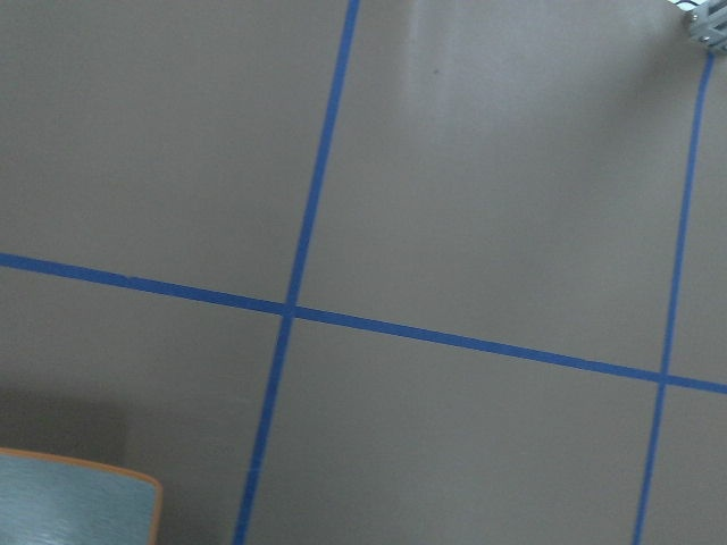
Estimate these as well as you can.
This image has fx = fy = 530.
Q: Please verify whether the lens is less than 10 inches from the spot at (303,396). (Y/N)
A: N
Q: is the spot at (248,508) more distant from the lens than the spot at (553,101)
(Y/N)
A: N
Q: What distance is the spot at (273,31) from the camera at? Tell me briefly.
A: Close to 18.4 inches.
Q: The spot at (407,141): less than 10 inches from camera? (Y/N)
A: N
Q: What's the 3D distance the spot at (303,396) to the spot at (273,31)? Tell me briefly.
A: Best guess: 12.8 inches.
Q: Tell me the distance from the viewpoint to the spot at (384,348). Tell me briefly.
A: About 18.9 inches.
